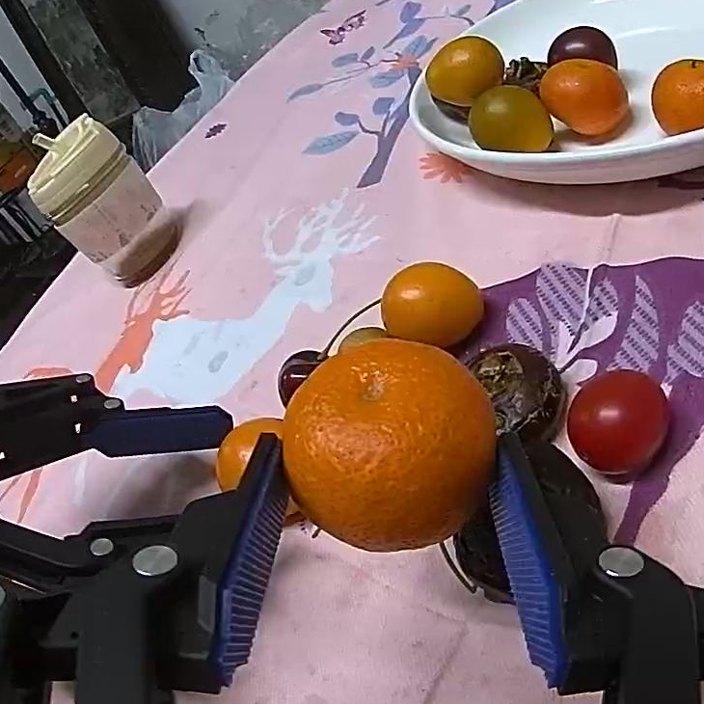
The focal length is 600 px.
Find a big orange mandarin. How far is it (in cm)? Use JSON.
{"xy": [389, 432], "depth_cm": 10.5}
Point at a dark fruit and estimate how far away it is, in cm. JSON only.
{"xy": [577, 44], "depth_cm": 28.3}
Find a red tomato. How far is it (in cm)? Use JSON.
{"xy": [619, 415], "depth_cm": 15.4}
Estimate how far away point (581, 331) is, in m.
0.210
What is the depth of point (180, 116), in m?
1.333
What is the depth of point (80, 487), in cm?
28.4
